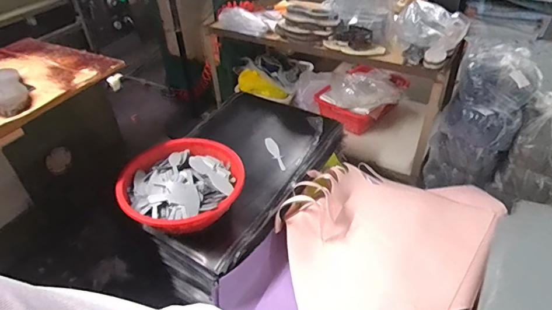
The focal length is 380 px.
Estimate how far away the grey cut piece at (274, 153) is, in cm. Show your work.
Edges: (265, 138), (286, 169)
Real size: about 15.0 cm
Apparent size = sqrt((286 - 265)^2 + (169 - 138)^2) = 37 px
Distance = focal length * real size / apparent size = 380 * 15.0 / 37 = 154.1 cm
